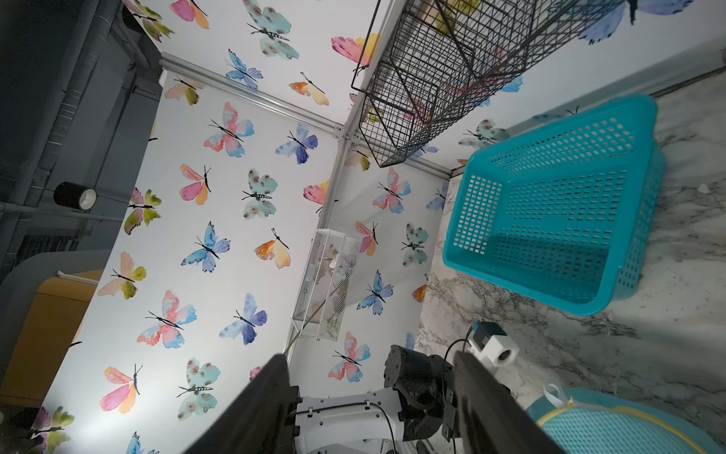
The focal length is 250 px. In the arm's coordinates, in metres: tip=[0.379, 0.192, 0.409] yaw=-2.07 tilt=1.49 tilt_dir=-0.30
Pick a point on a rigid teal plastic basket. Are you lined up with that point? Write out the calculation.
Rigid teal plastic basket: at (511, 283)
Going straight down, the gripper lands: right of the image
Gap right in the image ≈ -0.115 m
Gap up in the image ≈ 0.220 m
Image right, in the arm's axes = (cos(yaw), sin(yaw)) = (cos(-2.07), sin(-2.07)) = (-0.479, -0.878)
Image up, in the arm's axes = (-sin(yaw), cos(yaw)) = (0.878, -0.479)
Move = gap right × image right + gap up × image up = -0.115 × (-0.479, -0.878) + 0.220 × (0.878, -0.479) = (0.248, -0.004) m
Target = tip + move = (0.379, 0.192) + (0.248, -0.004) = (0.627, 0.188) m
Length of the move = √(0.248² + (-0.004)²) = 0.248 m
Lined up (within 0.02 m)? 0.248 ≥ 0.02, so no
